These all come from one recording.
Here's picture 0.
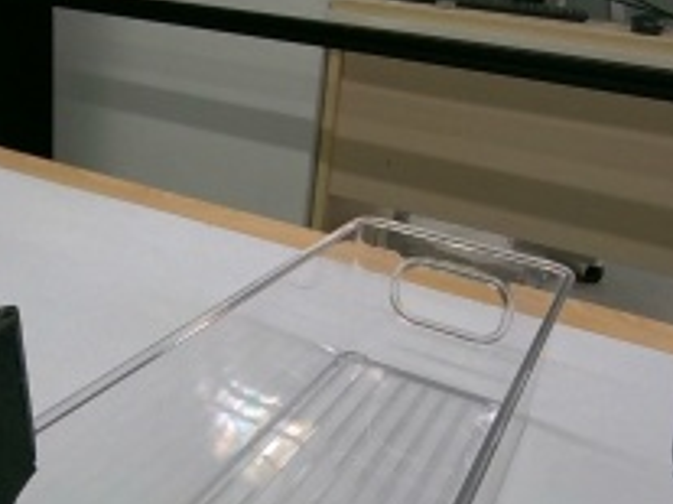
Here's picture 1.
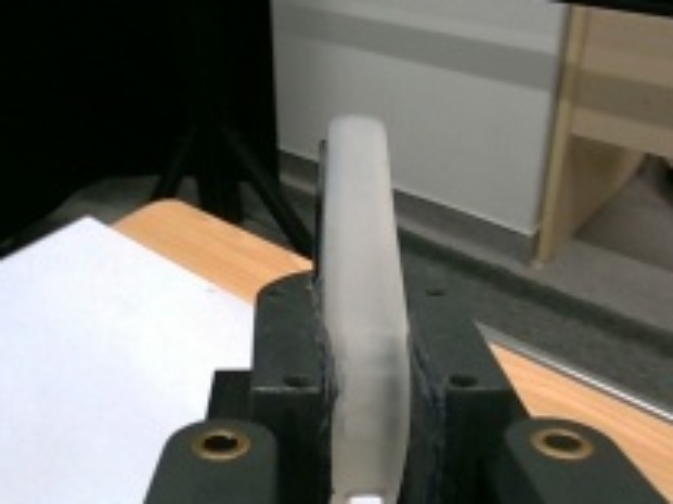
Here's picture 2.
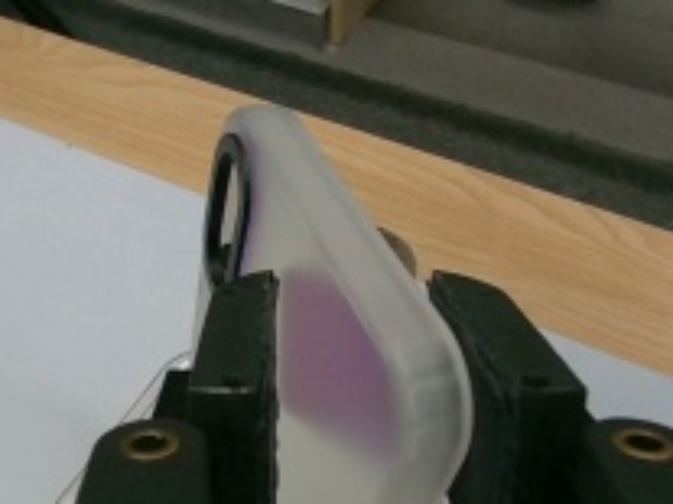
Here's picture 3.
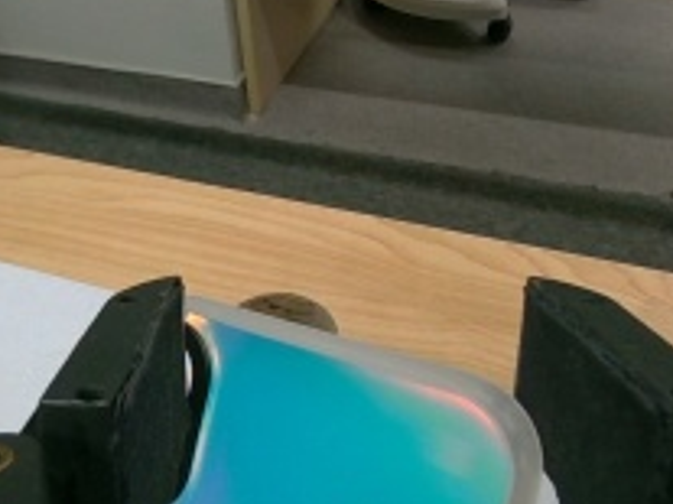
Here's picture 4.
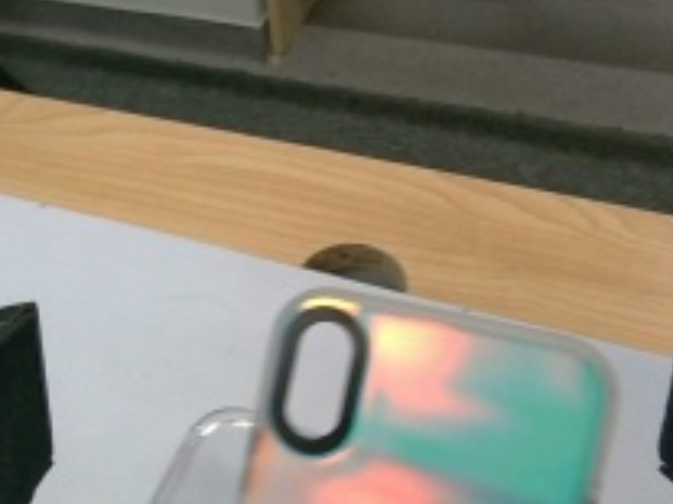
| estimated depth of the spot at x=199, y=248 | 0.31 metres |
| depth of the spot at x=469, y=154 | 1.30 metres |
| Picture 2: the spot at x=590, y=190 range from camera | 1.26 metres |
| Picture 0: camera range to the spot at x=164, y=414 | 0.21 metres |
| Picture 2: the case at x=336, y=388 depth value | 0.10 metres |
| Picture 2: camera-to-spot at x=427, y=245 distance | 0.32 metres |
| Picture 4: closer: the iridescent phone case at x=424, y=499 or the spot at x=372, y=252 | the iridescent phone case at x=424, y=499 |
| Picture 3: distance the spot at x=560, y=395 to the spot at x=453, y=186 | 1.26 metres |
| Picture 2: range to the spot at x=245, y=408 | 0.07 metres |
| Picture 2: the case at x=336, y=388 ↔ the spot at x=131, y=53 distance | 1.53 metres |
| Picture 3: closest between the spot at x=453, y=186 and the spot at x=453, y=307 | the spot at x=453, y=307 |
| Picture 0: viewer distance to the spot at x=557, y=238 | 1.44 metres |
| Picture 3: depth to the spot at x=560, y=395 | 0.09 metres |
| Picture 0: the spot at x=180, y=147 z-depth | 1.69 metres |
